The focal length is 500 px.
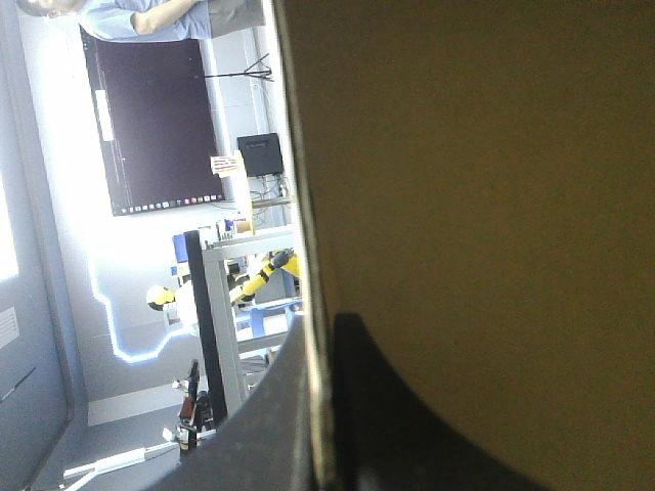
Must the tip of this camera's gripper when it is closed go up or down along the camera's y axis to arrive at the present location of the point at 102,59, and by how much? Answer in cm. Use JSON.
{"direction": "up", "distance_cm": 167.7}

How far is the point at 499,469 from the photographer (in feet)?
0.201

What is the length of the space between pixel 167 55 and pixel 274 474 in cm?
576.3

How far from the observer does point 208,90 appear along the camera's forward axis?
17.744 ft

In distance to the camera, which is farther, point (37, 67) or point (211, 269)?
point (37, 67)

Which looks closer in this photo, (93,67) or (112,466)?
(112,466)

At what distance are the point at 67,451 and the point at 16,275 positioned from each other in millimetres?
1809

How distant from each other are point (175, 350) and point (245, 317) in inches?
63.21

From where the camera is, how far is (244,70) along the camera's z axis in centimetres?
546.5

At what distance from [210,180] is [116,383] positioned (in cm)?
244.1

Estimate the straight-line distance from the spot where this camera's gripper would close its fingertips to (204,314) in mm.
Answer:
1905

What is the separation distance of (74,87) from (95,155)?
0.716m

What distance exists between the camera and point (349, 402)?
0.267ft

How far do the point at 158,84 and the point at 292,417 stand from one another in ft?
18.684

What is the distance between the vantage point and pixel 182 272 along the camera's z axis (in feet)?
9.713

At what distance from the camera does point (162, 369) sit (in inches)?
221.39

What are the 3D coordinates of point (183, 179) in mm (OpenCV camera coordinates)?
(-1492, -438, 5416)

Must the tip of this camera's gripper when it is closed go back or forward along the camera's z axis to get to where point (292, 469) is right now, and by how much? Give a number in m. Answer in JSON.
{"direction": "back", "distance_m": 0.058}

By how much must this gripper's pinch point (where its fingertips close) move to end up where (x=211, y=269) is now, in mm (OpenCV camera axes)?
(-431, 157, 1819)

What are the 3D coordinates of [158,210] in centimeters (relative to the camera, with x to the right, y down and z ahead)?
(-176.2, -10.9, 541.2)

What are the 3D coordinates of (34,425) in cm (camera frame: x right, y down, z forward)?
(-258.2, 183.2, 456.8)

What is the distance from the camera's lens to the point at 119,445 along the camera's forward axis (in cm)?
502.4

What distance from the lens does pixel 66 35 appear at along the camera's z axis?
16.947 feet

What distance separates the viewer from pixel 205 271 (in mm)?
1934
